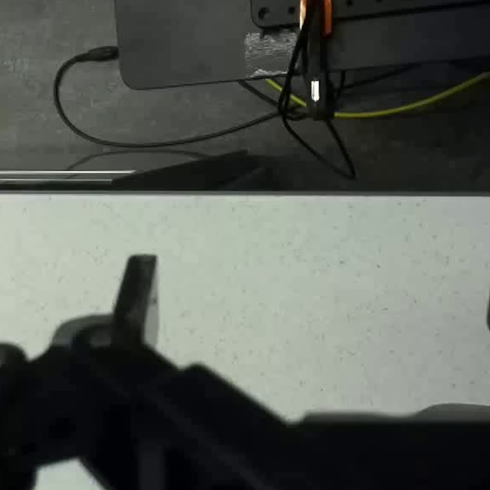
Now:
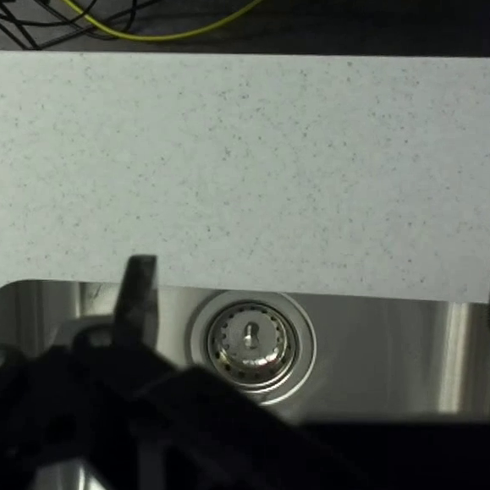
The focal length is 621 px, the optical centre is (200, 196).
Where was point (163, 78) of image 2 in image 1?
out of view
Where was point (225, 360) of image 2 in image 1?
out of view
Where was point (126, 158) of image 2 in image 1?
out of view
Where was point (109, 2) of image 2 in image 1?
hidden
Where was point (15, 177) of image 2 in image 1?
[443, 308]
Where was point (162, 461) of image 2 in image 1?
on the gripper
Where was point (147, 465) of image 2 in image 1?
on the gripper
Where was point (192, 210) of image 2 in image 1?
out of view
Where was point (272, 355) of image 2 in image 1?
out of view
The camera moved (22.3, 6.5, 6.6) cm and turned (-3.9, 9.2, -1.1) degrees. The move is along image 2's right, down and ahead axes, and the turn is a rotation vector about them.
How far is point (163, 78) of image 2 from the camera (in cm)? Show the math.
Same point in image 1: out of view, so can't triangulate
Depth by eye: about 39.0 cm
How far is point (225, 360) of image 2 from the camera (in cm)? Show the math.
Same point in image 1: out of view, so can't triangulate
Depth by eye: about 59.4 cm
